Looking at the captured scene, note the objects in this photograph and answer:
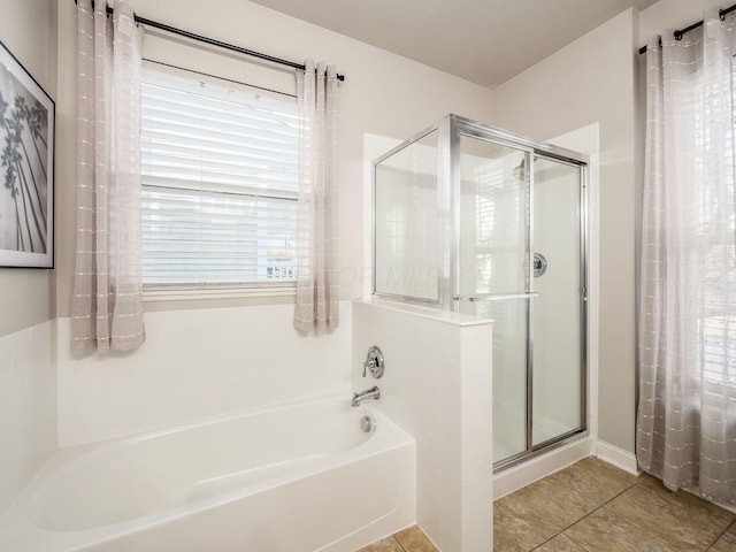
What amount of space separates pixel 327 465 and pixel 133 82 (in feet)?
6.03

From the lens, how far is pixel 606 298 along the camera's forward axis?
1920 mm

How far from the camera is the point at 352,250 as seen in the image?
207 centimetres

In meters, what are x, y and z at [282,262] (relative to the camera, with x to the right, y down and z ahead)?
(-0.50, -0.08, 1.88)

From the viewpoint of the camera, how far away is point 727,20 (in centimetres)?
148

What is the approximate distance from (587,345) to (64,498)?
2.67 m

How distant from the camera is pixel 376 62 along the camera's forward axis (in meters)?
2.16

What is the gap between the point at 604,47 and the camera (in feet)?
6.32

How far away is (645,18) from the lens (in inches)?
70.9

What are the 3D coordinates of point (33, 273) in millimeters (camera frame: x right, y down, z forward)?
(-1271, -11, 1229)

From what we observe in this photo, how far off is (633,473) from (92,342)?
9.18 ft

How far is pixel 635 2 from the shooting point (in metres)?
1.76

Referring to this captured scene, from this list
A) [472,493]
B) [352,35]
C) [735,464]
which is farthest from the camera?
[352,35]

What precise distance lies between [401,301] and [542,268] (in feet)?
2.76

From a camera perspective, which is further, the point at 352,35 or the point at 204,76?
the point at 352,35

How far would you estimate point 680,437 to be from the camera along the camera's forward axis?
1560 mm

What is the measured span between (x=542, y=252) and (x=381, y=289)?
97 cm

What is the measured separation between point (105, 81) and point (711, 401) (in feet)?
10.0

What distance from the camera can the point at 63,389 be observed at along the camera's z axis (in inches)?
56.4

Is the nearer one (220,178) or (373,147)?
(220,178)

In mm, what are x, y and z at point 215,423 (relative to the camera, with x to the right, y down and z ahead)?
(-768, 744, 1627)

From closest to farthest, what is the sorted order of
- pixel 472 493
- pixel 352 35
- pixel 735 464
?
pixel 472 493 < pixel 735 464 < pixel 352 35

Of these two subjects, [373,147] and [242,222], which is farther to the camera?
[373,147]
